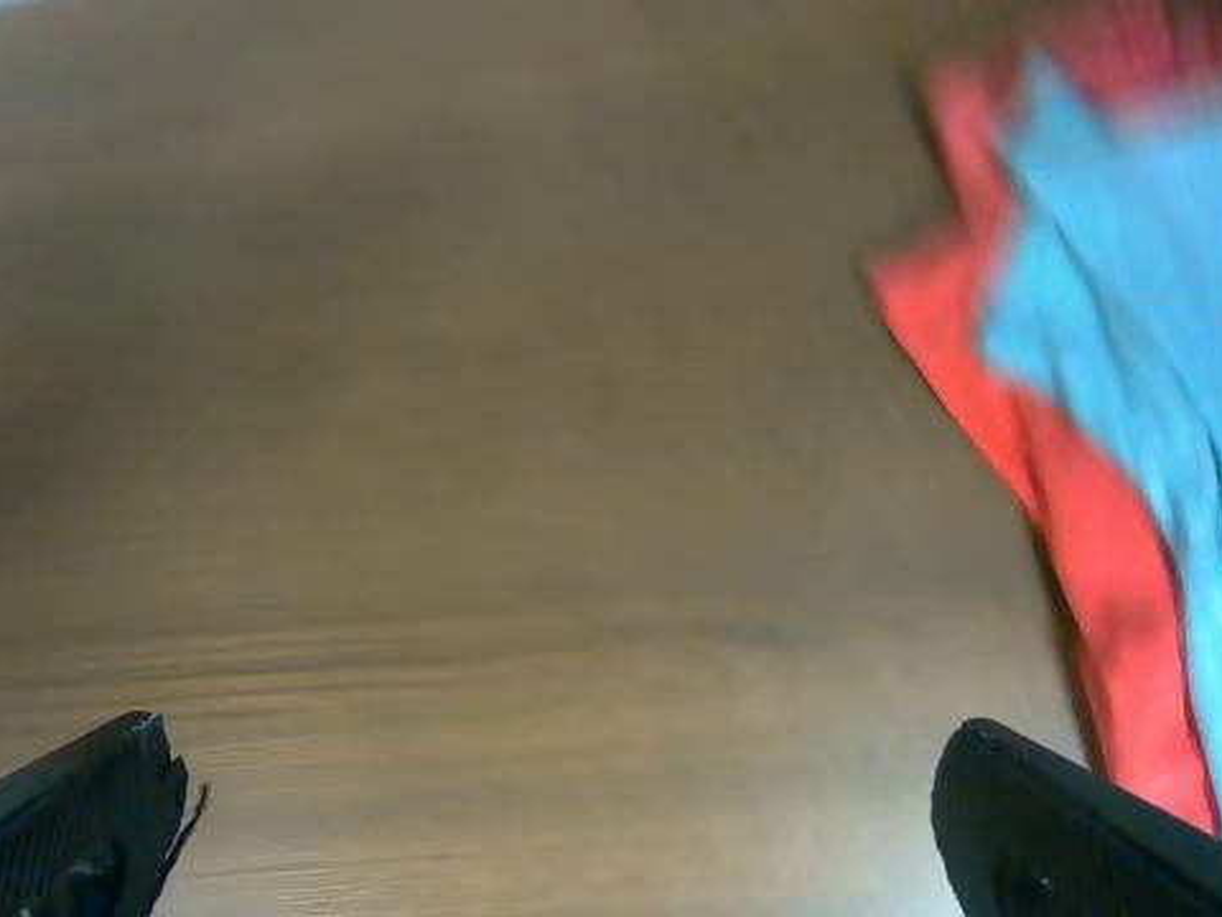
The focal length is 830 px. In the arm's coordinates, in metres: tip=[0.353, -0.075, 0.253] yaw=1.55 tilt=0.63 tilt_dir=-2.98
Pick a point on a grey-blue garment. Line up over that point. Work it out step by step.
Grey-blue garment: at (1182, 317)
Where the gripper would land: (641, 652)
Gap right in the image ~ 0.223 m
Gap up in the image ~ 0.136 m
Image right, in the arm's axes = (cos(yaw), sin(yaw)) = (cos(1.55), sin(1.55)) = (0.021, 1.000)
Image up, in the arm's axes = (-sin(yaw), cos(yaw)) = (-1.000, 0.021)
Move = gap right * image right + gap up * image up = 0.223 * (0.021, 1.000) + 0.136 * (-1.000, 0.021) = (-0.131, 0.226) m
Goal = tip + move = (0.353, -0.075) + (-0.131, 0.226) = (0.222, 0.151) m
Distance to move = sqrt((-0.131)**2 + 0.226**2) = 0.261 m
Lined up before the move (within 0.02 m)? 0.261 >= 0.02, so no
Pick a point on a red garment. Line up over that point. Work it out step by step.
Red garment: at (1126, 52)
Where the gripper would land: (641, 652)
Gap right in the image ~ 0.225 m
Gap up in the image ~ 0.269 m
Image right, in the arm's axes = (cos(yaw), sin(yaw)) = (cos(1.55), sin(1.55)) = (0.021, 1.000)
Image up, in the arm's axes = (-sin(yaw), cos(yaw)) = (-1.000, 0.021)
Move = gap right * image right + gap up * image up = 0.225 * (0.021, 1.000) + 0.269 * (-1.000, 0.021) = (-0.264, 0.231) m
Goal = tip + move = (0.353, -0.075) + (-0.264, 0.231) = (0.089, 0.156) m
Distance to move = sqrt((-0.264)**2 + 0.231**2) = 0.351 m
Lined up before the move (within 0.02 m)? 0.351 >= 0.02, so no
